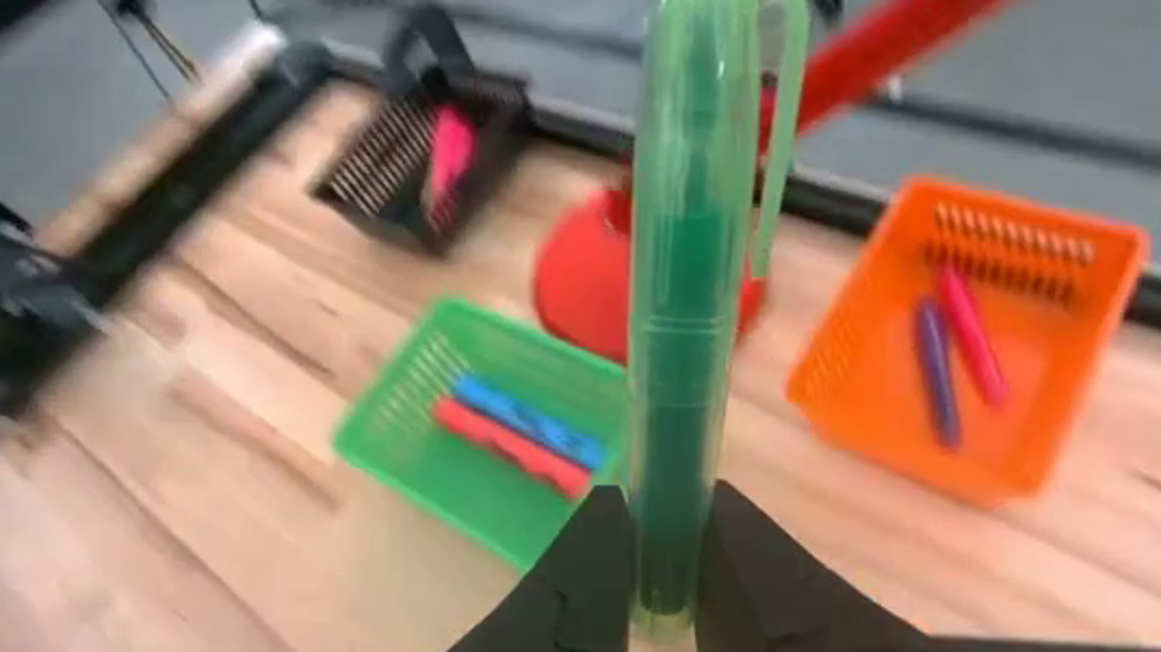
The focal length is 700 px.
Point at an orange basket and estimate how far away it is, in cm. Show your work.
Location: (1047, 261)
Edge pixels: (898, 472), (1021, 202)
Span in the image = √((1021 - 898)² + (472 - 202)²) = 297 px
Real span ≈ 15.3 cm
Distance from the camera = focal length × real span / span in the image = 700 × 15.3 / 297 = 36.1 cm
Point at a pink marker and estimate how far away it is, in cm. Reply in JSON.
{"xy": [969, 332], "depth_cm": 37.6}
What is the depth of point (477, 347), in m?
0.435
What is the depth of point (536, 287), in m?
0.452
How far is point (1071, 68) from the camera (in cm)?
154.5
